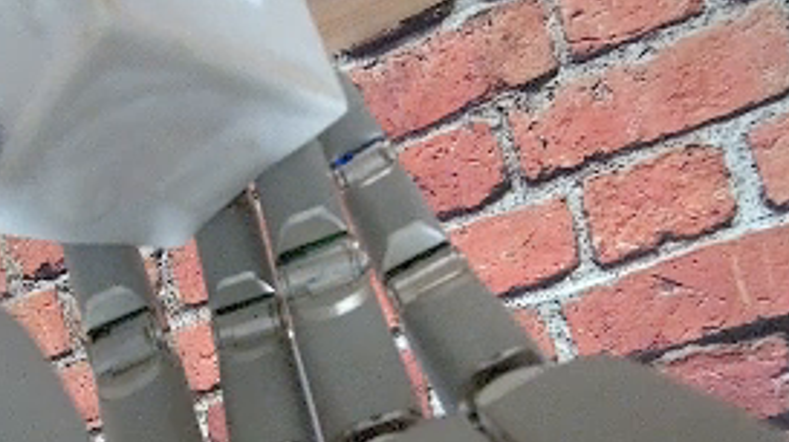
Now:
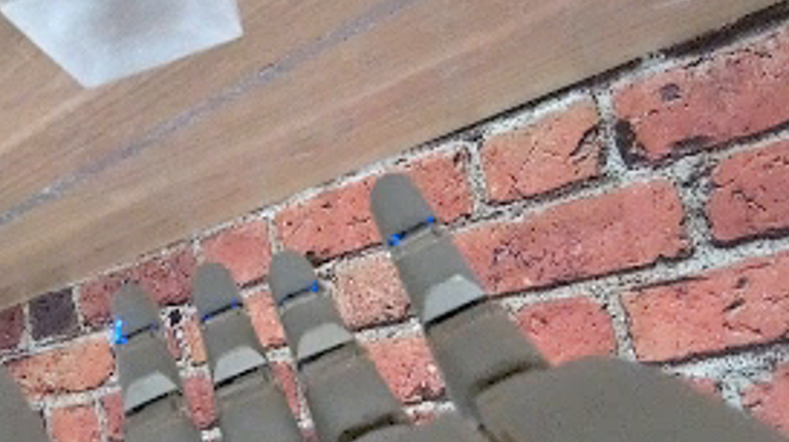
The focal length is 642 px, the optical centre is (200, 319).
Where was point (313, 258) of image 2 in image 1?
[49, 269]
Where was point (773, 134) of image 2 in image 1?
[435, 128]
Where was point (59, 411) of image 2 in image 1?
out of view
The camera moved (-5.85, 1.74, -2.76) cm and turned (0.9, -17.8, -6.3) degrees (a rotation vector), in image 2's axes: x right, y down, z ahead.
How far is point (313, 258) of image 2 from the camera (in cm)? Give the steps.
Match in image 1: (49, 269)
Lens distortion: small
Corrected for the turn = (49, 269) rotated by (-0.9, 17.8, 6.3) degrees = (257, 275)
Disparity in x = 257 - 313 = -56 px
Pixels from centre = 257 - 200 = 57 px
Depth = (focal length * move right - pixels from centre * move ahead) / disparity = (642 * (-5.85) - 57 * (-2.76)) / (-56) = (-3755.7 - (-157.32)) / (-56) = -3598.38 / (-56) = 64.3 cm
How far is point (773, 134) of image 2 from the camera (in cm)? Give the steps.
Match in image 1: (435, 128)
Lens distortion: small, but non-square pixels can throw off triangulation
Depth by eye: about 44.4 cm
